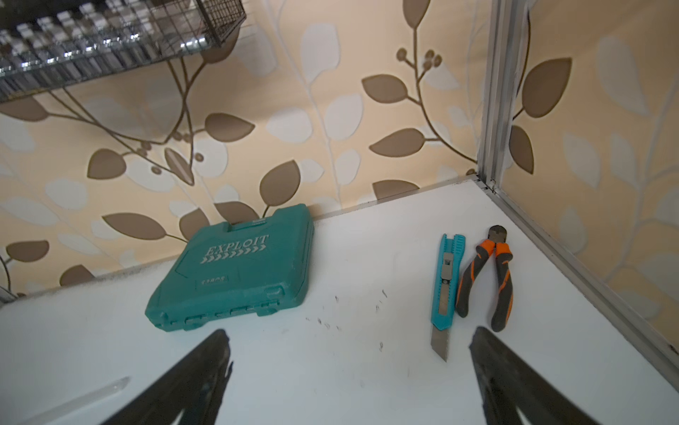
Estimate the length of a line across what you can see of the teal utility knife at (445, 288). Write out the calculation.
True span ≈ 16.7 cm
Edge pixels: (436, 352), (453, 237)
Span in pixels = √((453 − 436)² + (352 − 237)²) = 116 px
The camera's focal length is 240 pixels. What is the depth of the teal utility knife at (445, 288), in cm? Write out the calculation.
Depth = focal length × true span ÷ span in pixels = 240 × 16.7 ÷ 116 = 34.6 cm
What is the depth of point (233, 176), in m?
0.48
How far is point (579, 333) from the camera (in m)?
0.26
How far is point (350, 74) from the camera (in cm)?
40.5
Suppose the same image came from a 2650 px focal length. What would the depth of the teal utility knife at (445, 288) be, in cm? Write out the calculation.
Depth = focal length × true span ÷ span in pixels = 2650 × 16.7 ÷ 116 = 381.5 cm
